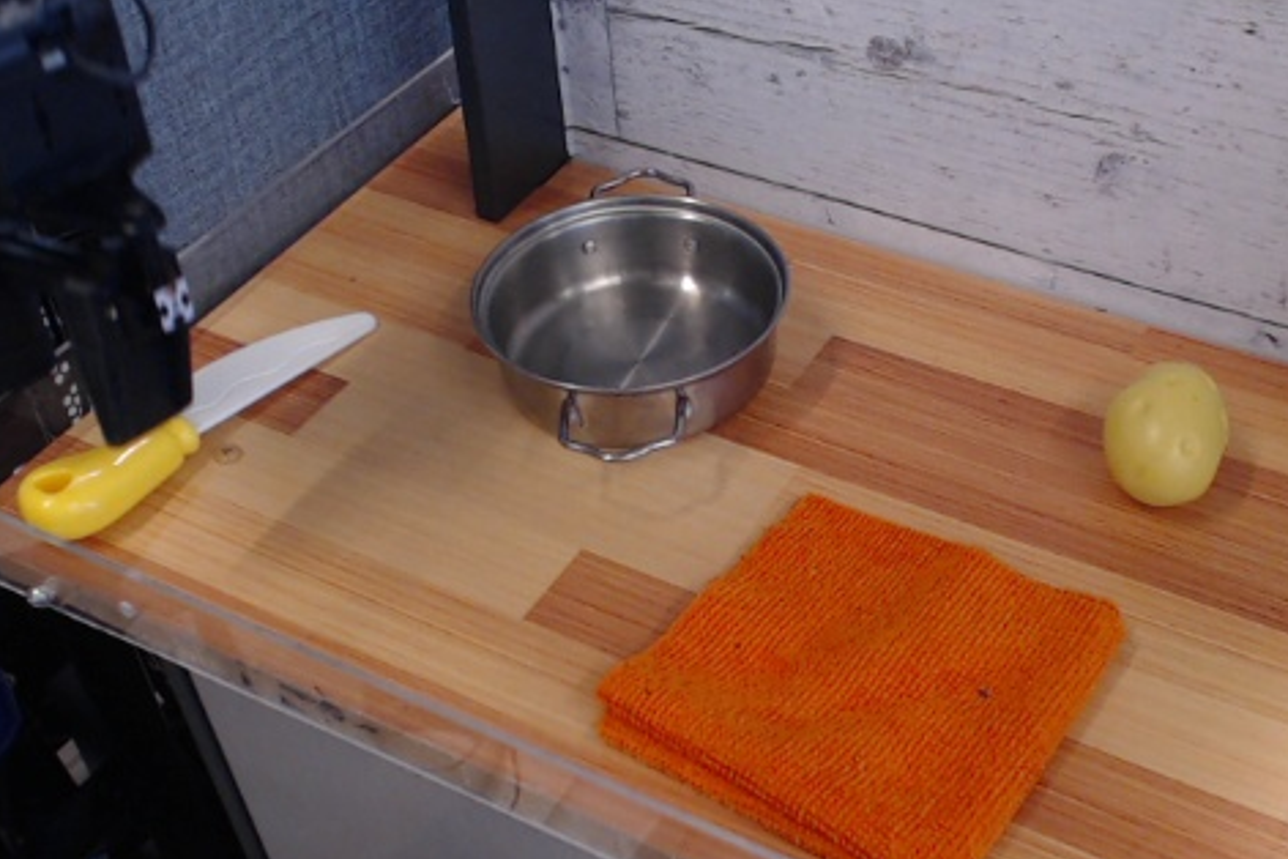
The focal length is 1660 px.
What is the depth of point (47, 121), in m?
0.409
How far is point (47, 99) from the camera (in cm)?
40.8
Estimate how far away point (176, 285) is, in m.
0.412
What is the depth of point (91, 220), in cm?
39.9
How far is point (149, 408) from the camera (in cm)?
43.9
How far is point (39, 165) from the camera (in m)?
0.411
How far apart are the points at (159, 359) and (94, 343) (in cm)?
2.6
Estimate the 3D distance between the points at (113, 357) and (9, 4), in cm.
8.5
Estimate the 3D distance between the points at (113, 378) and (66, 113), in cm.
6.6
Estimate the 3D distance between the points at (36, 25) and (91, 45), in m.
0.016
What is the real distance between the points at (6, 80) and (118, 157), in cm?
3.7
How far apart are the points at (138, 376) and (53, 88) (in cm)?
7.3
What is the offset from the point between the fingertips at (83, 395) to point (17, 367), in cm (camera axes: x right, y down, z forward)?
-2.3, -0.9, 1.1
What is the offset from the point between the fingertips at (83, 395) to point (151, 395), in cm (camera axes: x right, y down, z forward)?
2.6, 0.2, -1.9
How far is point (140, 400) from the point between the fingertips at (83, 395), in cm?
3.2
